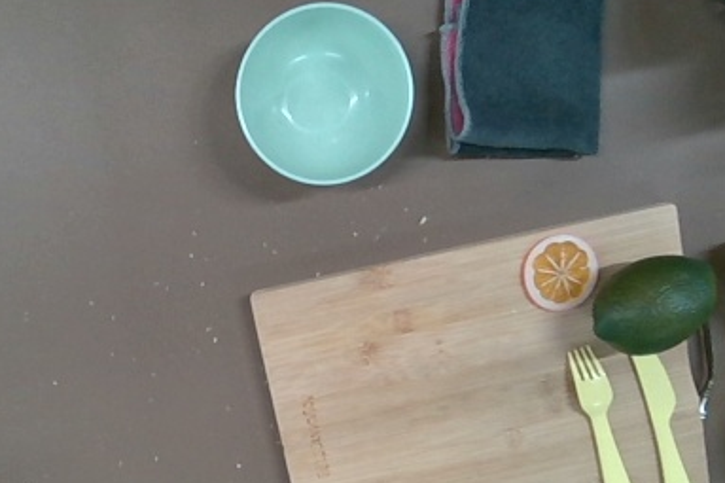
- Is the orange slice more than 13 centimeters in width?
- no
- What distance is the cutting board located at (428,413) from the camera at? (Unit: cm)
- 57.1 centimeters or so.
